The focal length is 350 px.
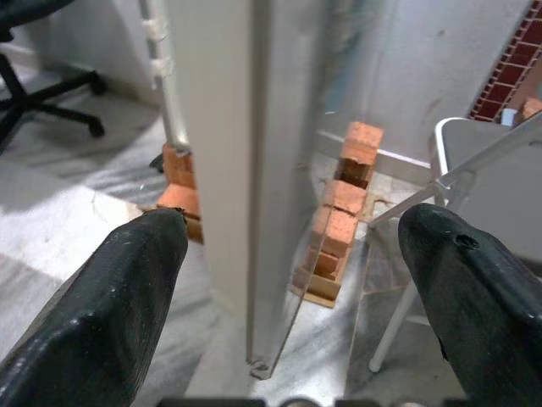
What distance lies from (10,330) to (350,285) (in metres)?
0.807

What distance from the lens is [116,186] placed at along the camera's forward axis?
3.522 feet

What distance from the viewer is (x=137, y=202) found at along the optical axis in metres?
1.035

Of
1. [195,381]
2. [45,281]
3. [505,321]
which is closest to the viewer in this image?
[505,321]

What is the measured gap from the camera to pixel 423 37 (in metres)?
0.860

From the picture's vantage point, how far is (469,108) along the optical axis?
3.034 ft

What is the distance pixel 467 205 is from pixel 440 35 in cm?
54.7

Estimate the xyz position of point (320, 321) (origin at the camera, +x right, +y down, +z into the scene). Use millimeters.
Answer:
(113, 283, 826)

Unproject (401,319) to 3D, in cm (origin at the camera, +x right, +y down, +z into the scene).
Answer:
(24.1, 21.7, 64.5)

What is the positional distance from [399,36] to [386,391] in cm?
84.8

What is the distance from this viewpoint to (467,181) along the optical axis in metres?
0.471

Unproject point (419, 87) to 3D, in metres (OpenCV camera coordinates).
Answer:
(0.402, -0.320, 0.942)

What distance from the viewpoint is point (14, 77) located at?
116.3 centimetres

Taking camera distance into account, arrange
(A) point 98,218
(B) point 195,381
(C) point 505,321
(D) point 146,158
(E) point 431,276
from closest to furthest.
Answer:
(C) point 505,321 → (E) point 431,276 → (B) point 195,381 → (A) point 98,218 → (D) point 146,158

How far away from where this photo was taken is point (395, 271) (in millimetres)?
928

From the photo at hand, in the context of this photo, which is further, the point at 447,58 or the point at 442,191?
the point at 447,58

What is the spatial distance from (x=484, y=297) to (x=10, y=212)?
4.006 ft

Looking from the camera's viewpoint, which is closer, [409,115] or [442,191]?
[442,191]

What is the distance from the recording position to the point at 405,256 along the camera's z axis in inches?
3.95

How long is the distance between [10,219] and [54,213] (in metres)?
0.116

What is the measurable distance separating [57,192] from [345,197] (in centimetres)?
86.1

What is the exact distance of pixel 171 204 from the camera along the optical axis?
3.104 feet

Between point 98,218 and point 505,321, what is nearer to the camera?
point 505,321
